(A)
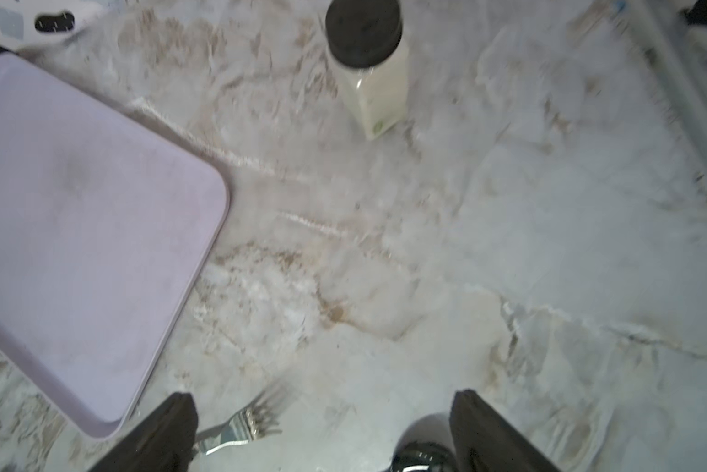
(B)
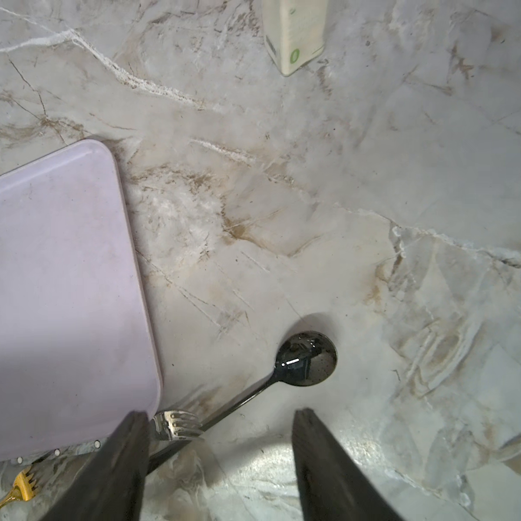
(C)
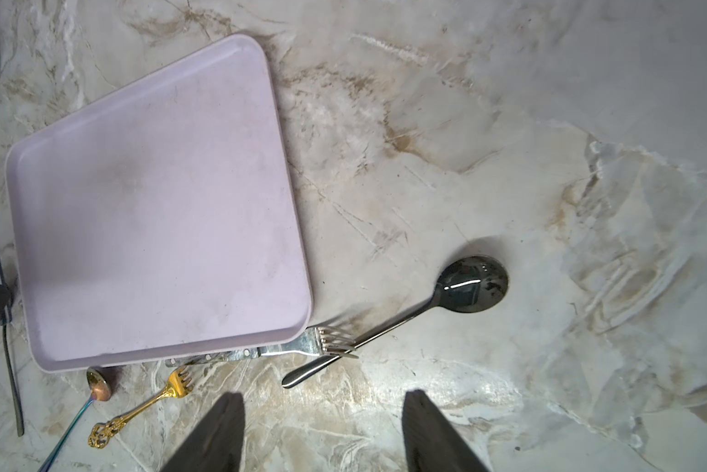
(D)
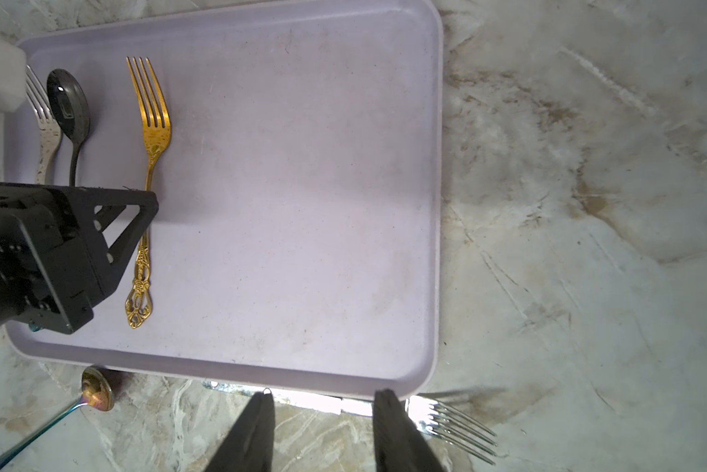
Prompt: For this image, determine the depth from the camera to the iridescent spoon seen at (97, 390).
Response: That's 266 mm.

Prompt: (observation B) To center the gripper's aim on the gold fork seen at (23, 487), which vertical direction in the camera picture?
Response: Move down in the image.

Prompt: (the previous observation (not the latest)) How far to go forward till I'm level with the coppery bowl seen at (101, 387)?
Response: About 174 mm, forward only.

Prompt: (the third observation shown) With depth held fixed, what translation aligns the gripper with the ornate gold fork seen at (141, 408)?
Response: Correction is 203 mm left and 225 mm down.

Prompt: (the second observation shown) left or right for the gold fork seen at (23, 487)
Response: Left.

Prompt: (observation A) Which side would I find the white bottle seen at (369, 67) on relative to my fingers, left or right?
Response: From what I can see, right.

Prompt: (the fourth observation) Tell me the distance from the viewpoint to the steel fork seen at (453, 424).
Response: The steel fork seen at (453, 424) sits about 220 mm away.

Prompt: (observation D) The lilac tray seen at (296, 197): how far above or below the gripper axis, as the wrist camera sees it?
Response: Shift 3 mm up to line up.

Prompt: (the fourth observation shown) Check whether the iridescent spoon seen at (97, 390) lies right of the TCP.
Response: no

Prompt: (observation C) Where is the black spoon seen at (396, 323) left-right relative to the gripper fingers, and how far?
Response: About 57 mm right, I think.

